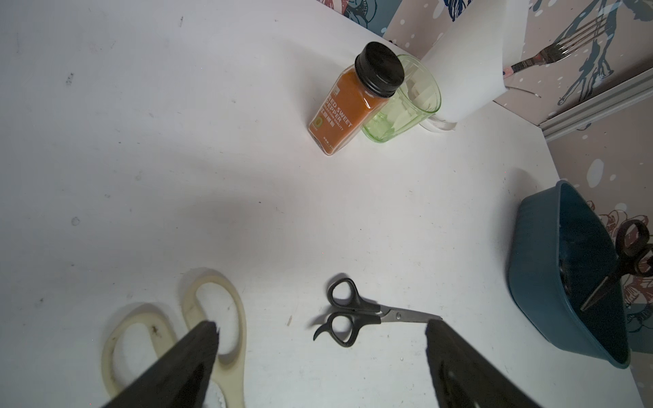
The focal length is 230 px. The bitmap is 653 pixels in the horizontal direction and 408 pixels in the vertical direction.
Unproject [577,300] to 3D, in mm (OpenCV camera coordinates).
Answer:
(417, 154, 373)

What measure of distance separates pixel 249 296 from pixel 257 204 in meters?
0.076

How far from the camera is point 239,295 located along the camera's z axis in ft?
0.602

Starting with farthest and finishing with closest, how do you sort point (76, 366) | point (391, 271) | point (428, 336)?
1. point (391, 271)
2. point (76, 366)
3. point (428, 336)

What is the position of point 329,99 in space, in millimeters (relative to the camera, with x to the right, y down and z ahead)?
(7, -91, 223)

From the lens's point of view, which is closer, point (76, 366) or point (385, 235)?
point (76, 366)

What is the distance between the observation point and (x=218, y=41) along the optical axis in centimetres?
25.5

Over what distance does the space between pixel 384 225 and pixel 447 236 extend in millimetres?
111

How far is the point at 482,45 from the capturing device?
0.267 meters

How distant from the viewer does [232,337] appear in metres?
0.176

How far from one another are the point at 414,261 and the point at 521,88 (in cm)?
56.8

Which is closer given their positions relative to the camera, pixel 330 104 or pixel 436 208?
pixel 330 104

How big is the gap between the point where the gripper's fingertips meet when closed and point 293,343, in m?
0.119

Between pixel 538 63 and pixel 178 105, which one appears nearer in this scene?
pixel 178 105

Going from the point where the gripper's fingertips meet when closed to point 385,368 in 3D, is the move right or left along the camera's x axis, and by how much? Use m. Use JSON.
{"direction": "right", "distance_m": 0.061}

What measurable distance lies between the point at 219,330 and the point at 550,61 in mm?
496

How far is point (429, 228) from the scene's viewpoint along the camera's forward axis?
0.309 metres

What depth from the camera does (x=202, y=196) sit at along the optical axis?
7.81 inches

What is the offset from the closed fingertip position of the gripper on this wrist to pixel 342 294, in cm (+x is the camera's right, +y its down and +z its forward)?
(1.9, 3.7, 13.1)

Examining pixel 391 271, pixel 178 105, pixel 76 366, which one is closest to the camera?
pixel 76 366

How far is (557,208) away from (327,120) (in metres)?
0.372

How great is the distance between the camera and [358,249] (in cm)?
25.1

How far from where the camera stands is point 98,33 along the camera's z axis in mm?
203

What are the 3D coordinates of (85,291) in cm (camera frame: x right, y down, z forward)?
(-15.5, 5.6, 15.0)

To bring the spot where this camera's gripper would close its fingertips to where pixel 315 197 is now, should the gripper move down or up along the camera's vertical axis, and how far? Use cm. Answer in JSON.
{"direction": "up", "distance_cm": 5.3}

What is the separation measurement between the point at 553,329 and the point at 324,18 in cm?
53.2

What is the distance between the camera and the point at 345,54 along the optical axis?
0.348 m
